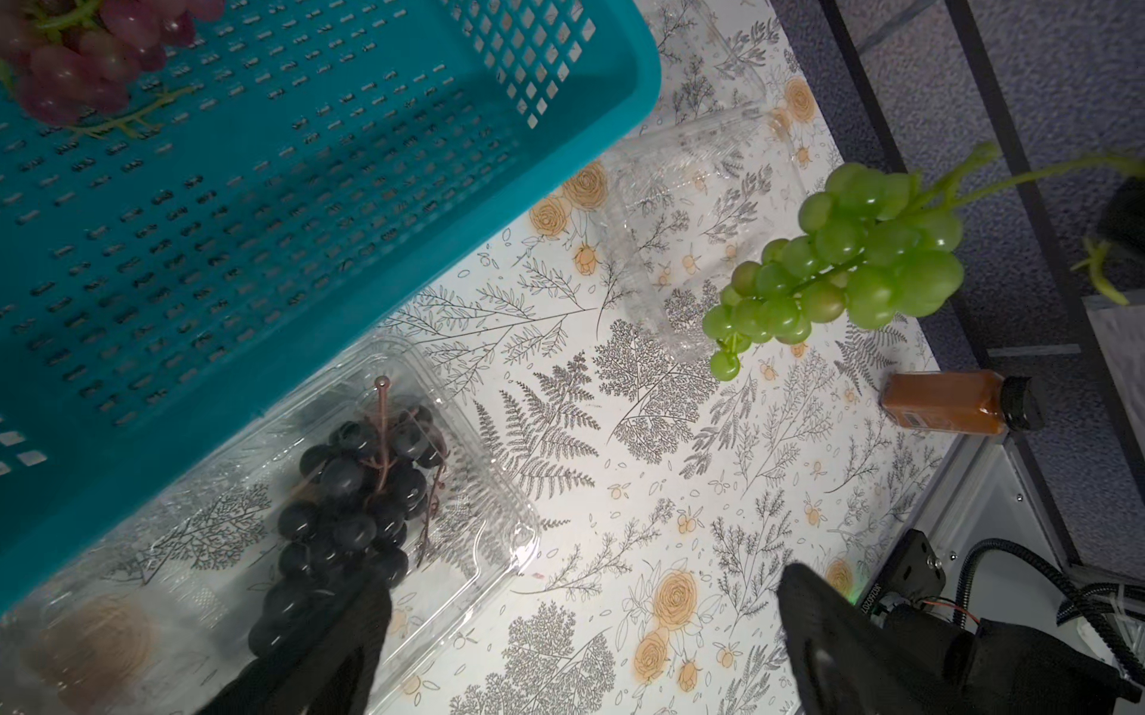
**Question:** Swinging the camera right or left would put the small bottle at (972,403) farther from the centre of view. Which is it?
**Answer:** left

**Question:** Suppose you trimmed away the left half of the picture. Would most of the teal basket at (212,244) remain?
**Answer:** no

**Question:** If you stood behind the camera looking the way it points, which hand would be on the side of the small bottle at (972,403): left or right?
**Answer:** right

**Question:** If the image were flipped top to bottom before planning, on which side, left or right, would the teal basket at (212,244) appear?
**Answer:** left

